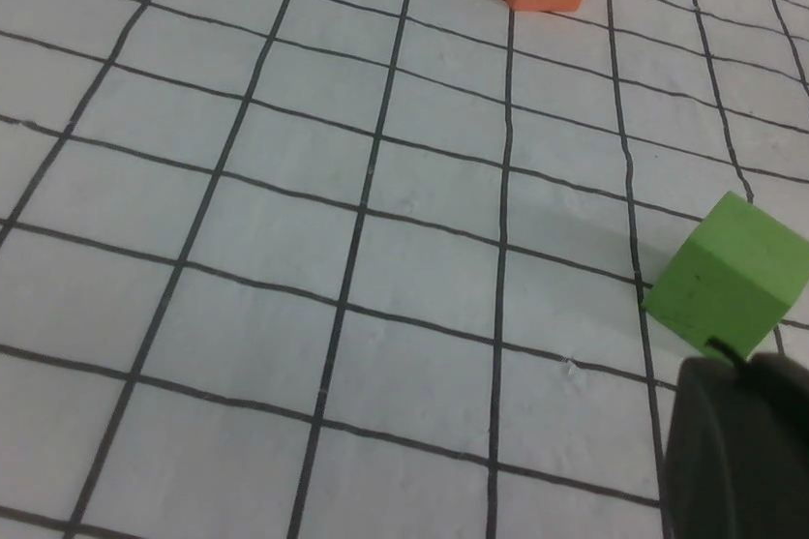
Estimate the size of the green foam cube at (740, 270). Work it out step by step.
True size ~ 4.9 cm
Endpoints: (687, 343), (776, 221)
Size in pixels = sqrt((776 - 687)**2 + (343 - 221)**2) = 151 px
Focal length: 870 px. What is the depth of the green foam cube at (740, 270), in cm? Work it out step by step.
Depth = focal length * true size / size in pixels = 870 * 4.9 / 151 = 28.2 cm
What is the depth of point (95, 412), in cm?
21.4
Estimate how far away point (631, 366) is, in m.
0.270
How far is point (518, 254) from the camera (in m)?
0.293
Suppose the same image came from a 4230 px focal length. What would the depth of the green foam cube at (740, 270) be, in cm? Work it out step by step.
Depth = focal length * true size / size in pixels = 4230 * 4.9 / 151 = 137.3 cm
